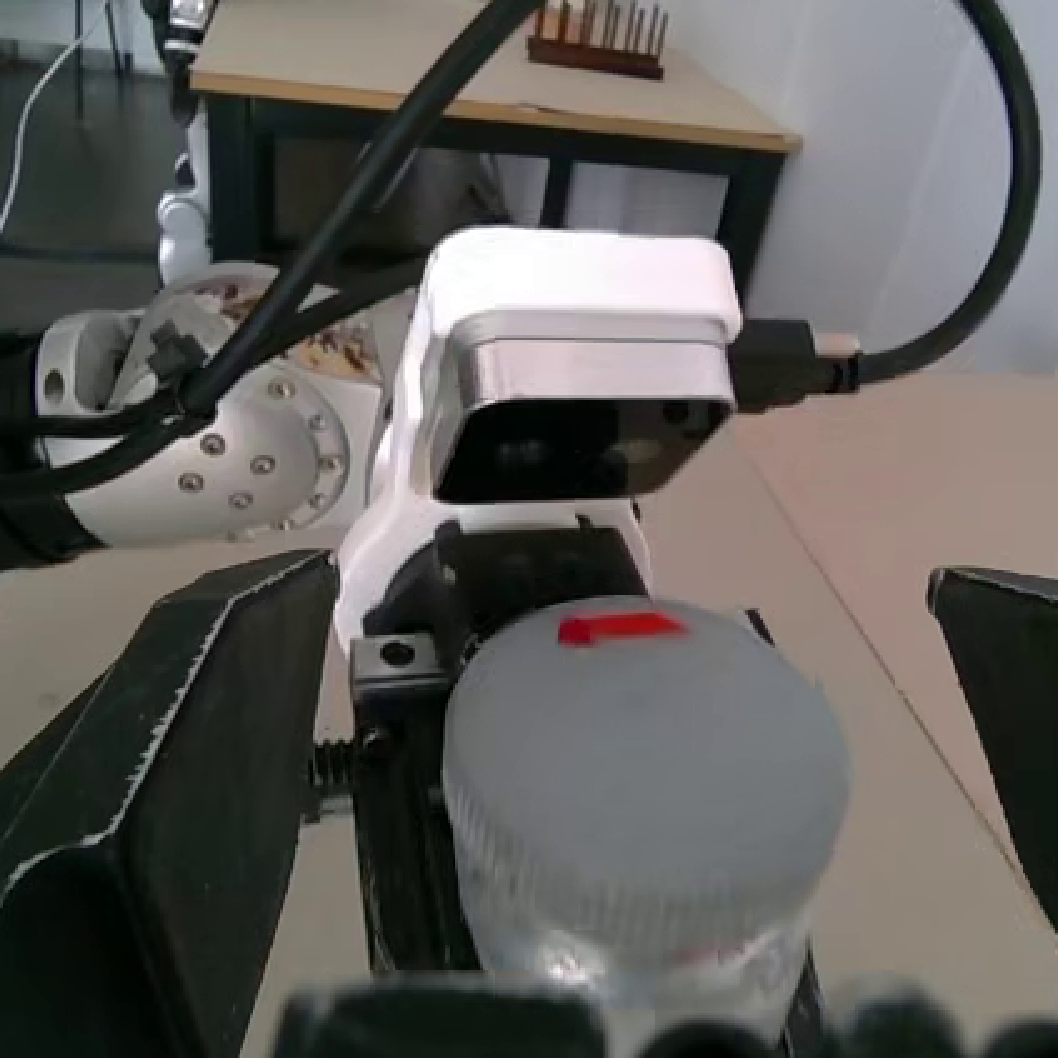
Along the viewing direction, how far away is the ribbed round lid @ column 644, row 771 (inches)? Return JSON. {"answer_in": 4.1}
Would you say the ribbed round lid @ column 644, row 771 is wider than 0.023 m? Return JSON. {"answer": true}
